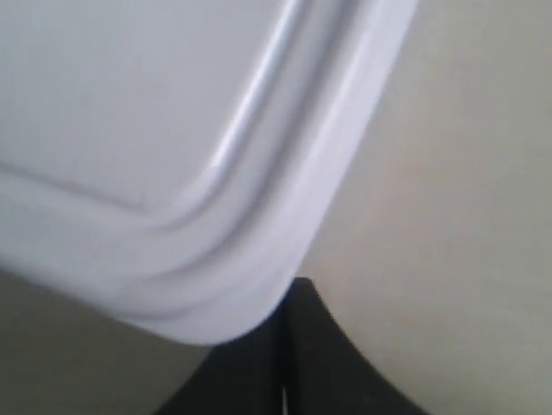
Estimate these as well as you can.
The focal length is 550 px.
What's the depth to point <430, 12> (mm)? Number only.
134
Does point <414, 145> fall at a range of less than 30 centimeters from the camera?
yes
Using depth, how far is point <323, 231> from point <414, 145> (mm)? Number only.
31
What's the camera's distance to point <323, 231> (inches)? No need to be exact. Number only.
5
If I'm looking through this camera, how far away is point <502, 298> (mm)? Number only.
123
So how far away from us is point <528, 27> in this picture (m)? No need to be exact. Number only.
0.13
